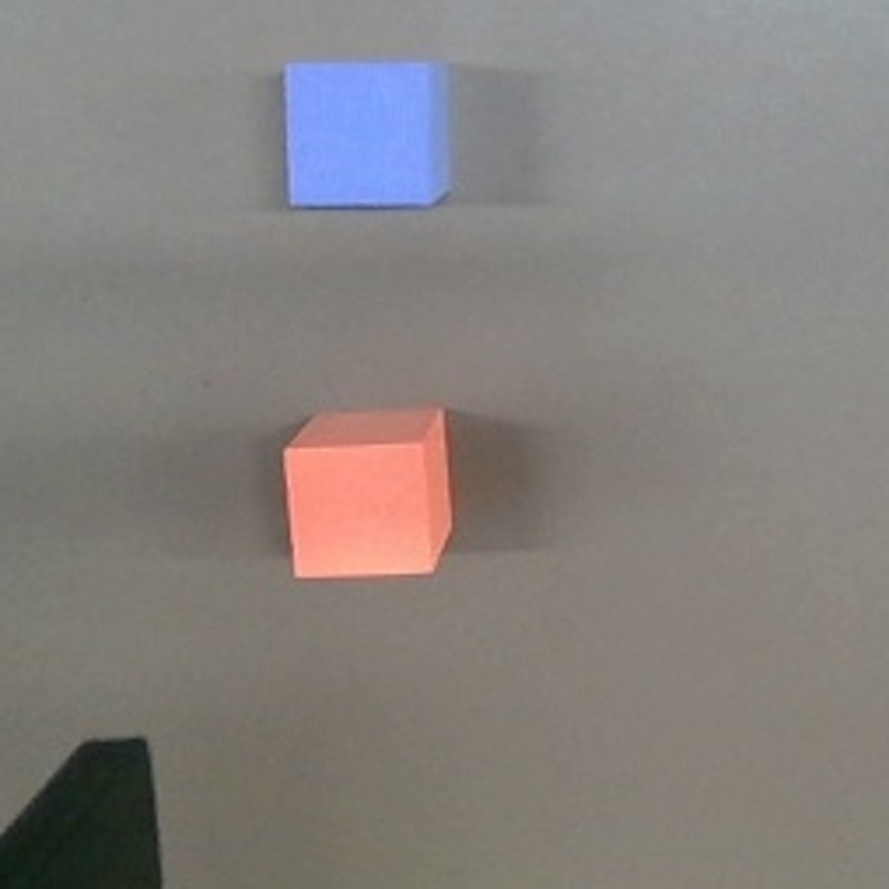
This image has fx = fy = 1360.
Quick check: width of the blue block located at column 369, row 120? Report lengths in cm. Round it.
7 centimetres

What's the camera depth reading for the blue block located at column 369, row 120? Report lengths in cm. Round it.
57 centimetres

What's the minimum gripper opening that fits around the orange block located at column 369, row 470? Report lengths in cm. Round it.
7 centimetres

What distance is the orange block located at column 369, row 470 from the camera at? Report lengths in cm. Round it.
60 centimetres

